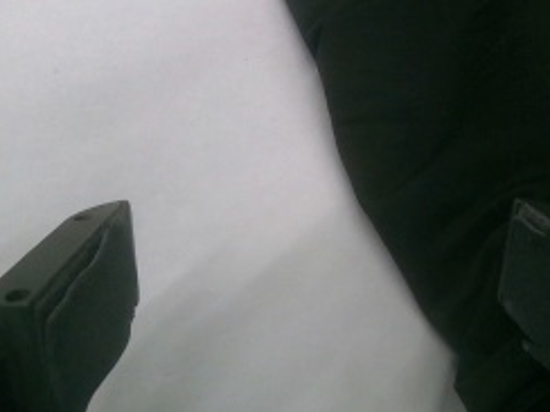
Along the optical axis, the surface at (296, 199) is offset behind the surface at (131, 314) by 5.0 centimeters.
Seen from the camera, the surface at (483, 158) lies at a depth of 13.3 centimeters.
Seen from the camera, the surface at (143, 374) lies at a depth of 11.2 centimeters.
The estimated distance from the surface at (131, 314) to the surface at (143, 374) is 2.8 centimeters.
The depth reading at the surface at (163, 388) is 11.1 centimeters.
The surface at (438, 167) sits 13.1 centimeters from the camera.
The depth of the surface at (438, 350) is 12.0 centimeters.
